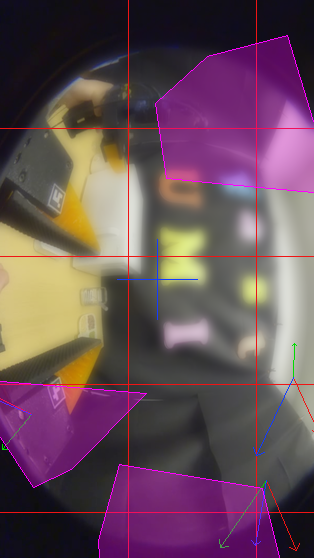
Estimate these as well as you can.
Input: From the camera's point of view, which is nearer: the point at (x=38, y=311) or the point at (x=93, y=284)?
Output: point at (x=38, y=311)
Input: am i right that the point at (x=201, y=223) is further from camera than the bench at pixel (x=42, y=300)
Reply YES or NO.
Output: YES
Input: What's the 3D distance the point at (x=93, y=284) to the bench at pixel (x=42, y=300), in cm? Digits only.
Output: 40.7
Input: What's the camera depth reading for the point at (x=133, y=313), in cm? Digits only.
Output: 96.6
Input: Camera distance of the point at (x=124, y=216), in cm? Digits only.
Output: 54.4
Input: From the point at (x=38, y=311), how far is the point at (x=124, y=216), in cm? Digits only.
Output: 43.6
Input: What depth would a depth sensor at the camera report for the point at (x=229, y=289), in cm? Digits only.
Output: 100.9
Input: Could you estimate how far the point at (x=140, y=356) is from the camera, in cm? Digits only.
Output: 93.8
